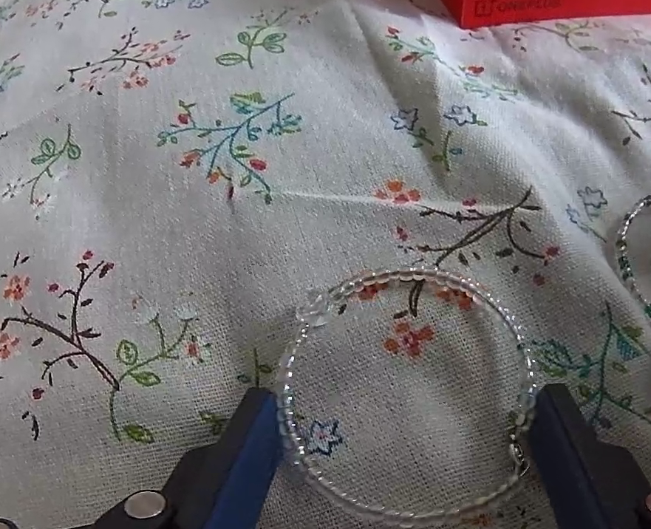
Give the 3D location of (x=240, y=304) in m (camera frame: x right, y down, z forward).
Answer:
(-0.021, 0.010, 0.136)

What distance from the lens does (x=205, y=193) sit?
158mm

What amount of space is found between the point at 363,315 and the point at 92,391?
71 mm

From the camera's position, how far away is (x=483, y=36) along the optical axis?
205 mm

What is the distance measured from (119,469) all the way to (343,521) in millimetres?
53

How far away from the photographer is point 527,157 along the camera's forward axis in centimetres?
15.3

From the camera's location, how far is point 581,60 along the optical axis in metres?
0.184

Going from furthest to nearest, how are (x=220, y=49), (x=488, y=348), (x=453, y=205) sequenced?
(x=220, y=49) > (x=453, y=205) > (x=488, y=348)

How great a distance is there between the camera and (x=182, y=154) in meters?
0.169

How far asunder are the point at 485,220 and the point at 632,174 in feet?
0.198

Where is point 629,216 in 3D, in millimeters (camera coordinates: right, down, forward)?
(91, -14, 145)

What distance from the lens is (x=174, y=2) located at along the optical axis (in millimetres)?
228

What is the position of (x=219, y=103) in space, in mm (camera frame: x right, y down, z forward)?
(-38, -55, 179)

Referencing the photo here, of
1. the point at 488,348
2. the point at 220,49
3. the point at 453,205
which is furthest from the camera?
the point at 220,49

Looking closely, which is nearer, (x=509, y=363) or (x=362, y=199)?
(x=509, y=363)

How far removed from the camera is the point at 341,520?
0.340 feet

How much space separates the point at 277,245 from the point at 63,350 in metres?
0.066

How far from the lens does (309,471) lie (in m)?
0.110

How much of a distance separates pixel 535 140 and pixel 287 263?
0.290 feet

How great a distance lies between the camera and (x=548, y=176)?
0.151 m

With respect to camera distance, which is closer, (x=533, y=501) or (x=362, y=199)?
(x=533, y=501)

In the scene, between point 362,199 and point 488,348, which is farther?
point 362,199

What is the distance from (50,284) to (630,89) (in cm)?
21.0
